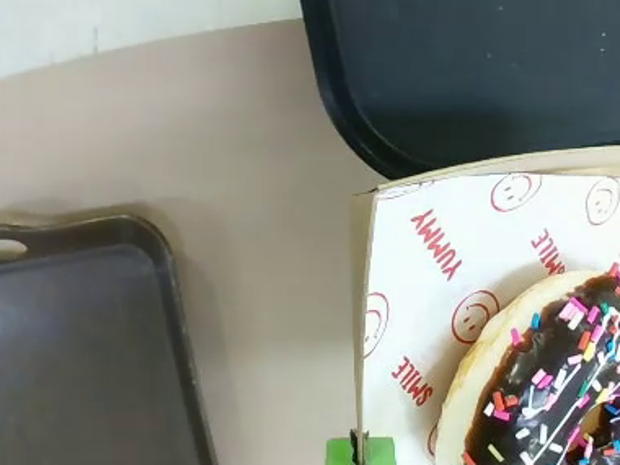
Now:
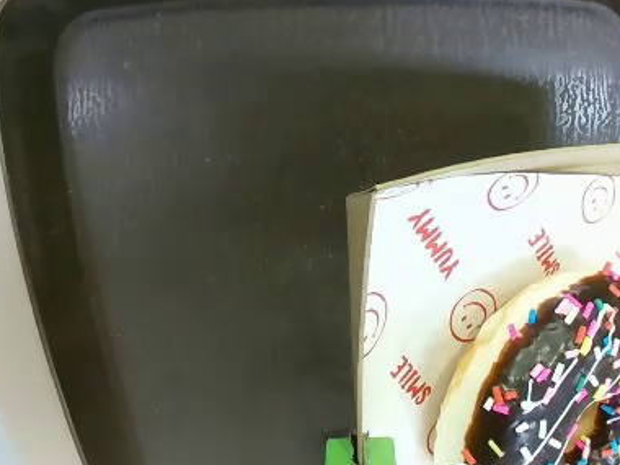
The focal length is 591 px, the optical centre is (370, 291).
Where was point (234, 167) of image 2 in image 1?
out of view
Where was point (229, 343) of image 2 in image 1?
out of view
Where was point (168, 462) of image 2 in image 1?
out of view
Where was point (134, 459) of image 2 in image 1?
out of view
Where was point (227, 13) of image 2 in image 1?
out of view
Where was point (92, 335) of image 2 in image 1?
out of view
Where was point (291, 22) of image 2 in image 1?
out of view
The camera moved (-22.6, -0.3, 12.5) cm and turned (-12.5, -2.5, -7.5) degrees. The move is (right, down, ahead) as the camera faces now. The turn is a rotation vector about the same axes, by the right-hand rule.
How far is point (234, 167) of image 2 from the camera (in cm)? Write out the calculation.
Match in image 1: out of view, so can't triangulate
Depth ≈ 24.3 cm
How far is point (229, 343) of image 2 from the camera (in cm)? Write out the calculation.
Match in image 1: out of view, so can't triangulate
Depth ≈ 27.9 cm
